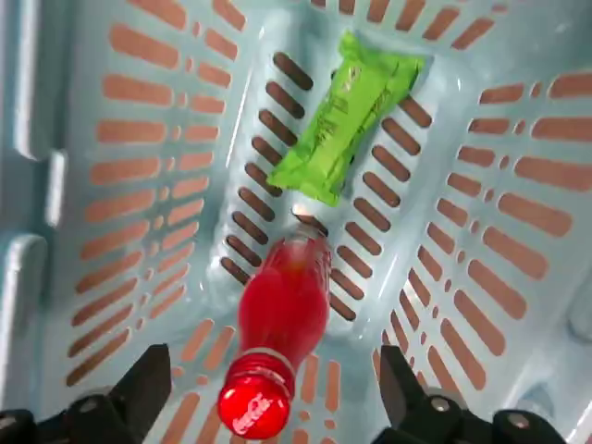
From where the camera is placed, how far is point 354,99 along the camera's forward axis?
231 mm

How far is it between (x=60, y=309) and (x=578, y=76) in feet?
0.831

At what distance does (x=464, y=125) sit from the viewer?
25.0 cm

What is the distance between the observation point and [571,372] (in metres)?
0.125

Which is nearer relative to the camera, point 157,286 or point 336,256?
point 157,286

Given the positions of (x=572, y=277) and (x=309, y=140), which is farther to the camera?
(x=309, y=140)

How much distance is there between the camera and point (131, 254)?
0.686ft

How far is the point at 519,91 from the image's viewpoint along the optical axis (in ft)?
0.641

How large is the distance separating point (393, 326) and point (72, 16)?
0.264m

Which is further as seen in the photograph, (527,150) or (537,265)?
(527,150)

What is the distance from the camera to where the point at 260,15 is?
25.1 cm

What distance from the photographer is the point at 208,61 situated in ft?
0.718

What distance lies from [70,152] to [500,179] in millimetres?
205

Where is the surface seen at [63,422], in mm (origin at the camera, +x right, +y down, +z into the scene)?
(-60, 51, 91)

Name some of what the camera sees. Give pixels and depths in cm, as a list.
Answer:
- green snack (344,116): 23.4 cm
- red cola bottle (277,324): 17.2 cm

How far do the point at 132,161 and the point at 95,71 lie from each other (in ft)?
0.168

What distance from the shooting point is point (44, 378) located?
0.168m

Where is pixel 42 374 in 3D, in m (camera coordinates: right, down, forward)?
(-0.119, 0.070, 0.166)
